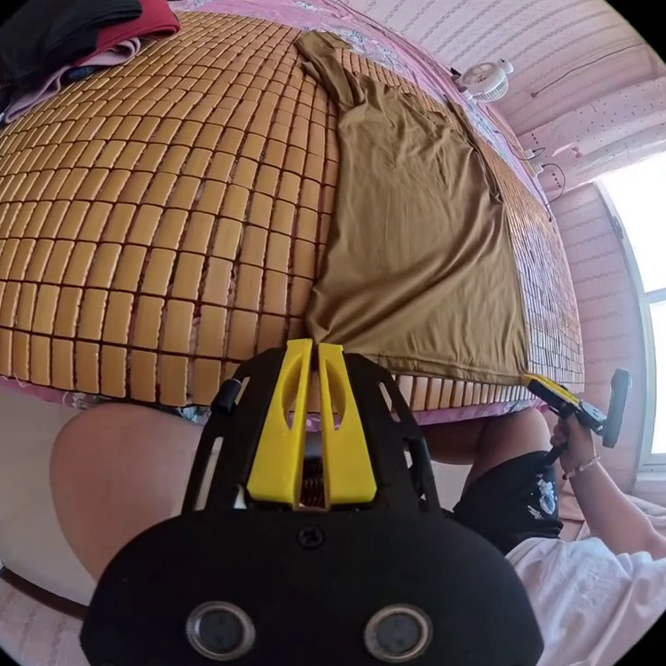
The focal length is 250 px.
Guess how far the spot at pixel 162,249 is from the lens. Report lengths in cm.

21.4 centimeters.

Compare the depth of the spot at pixel 320,303 and the spot at pixel 488,489; which is closer to the camera?

The spot at pixel 320,303.

From this vantage point, how far off is the spot at pixel 302,123, in cm?

33.6 centimeters.

Of the two, the spot at pixel 405,146 and the spot at pixel 328,166, which is closest to the camera?

The spot at pixel 328,166.

What depth would a depth sensor at the camera report for the spot at pixel 406,206, in cm?

40.6 centimeters.

Next, the distance between the spot at pixel 162,249 and the spot at pixel 320,303. Report lengths in cm.

18.6 centimeters.

